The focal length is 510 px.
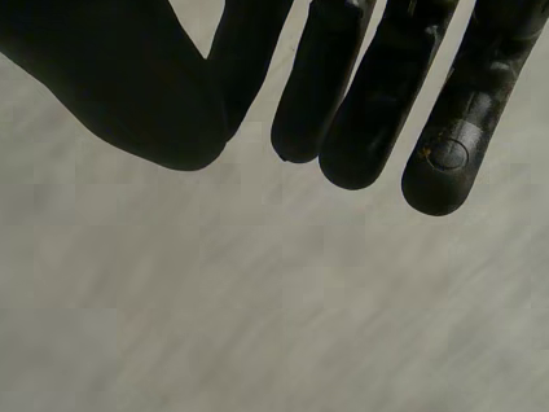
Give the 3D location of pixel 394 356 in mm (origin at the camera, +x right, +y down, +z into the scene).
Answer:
(147, 185, 624)

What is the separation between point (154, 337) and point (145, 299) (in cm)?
4.2

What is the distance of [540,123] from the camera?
0.69 m

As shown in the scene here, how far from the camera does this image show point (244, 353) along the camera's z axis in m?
0.58

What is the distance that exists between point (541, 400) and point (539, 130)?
0.36 m

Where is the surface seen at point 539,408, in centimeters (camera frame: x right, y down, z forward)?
(35.0, 26.8, 66.9)

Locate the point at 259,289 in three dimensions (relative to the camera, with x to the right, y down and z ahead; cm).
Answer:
(-1.7, 9.7, 59.3)

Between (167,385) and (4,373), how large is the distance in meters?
0.17

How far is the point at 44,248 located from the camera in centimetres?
53.9

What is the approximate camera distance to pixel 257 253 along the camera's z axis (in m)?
0.59

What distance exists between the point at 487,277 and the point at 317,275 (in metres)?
0.23

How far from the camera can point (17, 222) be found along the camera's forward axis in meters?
0.53

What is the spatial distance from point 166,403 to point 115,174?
256 millimetres

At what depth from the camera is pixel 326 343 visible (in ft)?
1.99

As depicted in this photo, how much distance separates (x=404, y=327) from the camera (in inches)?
24.92

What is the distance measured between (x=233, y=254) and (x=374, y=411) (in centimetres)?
25.6

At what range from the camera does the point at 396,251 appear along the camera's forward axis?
636 mm

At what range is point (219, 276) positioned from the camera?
0.58 metres
